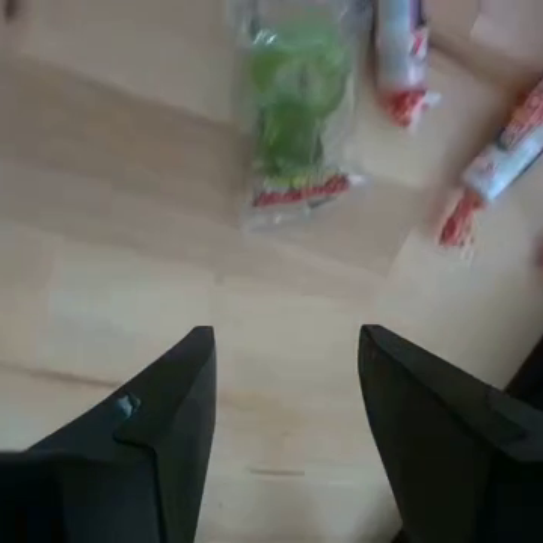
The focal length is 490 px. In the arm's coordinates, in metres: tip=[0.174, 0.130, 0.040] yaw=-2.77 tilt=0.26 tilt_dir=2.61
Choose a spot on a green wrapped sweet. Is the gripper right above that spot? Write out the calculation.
Green wrapped sweet: pixel (294, 76)
Where the gripper would land: (262, 243)
Offset right in the picture ≈ 0.008 m
Offset up in the picture ≈ 0.048 m
Picture right, in the arm's axes = (cos(yaw), sin(yaw)) = (cos(-2.77), sin(-2.77)) = (-0.932, -0.363)
Picture up, in the arm's axes = (-sin(yaw), cos(yaw)) = (0.363, -0.932)
Move = offset right · picture right + offset up · picture up = 0.008 · (-0.932, -0.363) + 0.048 · (0.363, -0.932) = (0.010, -0.048) m
Goal = tip + move = (0.174, 0.130) + (0.010, -0.048) = (0.184, 0.082) m
Distance to move = √(0.010² + (-0.048)²) = 0.049 m
Lined up (within 0.02 m)? 0.049 ≥ 0.02, so no
